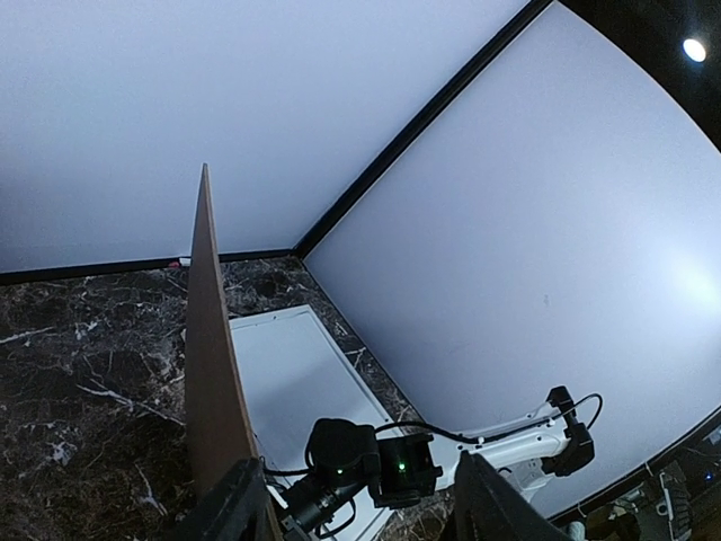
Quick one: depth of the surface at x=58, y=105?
~30.9 centimeters
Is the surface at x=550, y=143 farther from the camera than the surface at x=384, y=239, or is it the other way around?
The surface at x=384, y=239
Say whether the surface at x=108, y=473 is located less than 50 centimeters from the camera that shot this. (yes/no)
Yes
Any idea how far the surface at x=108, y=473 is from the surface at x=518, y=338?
~82.2 centimeters
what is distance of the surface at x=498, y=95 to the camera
~79.6 centimeters
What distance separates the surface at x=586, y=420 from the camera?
~74.5 centimeters
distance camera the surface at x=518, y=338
~82.1 centimeters
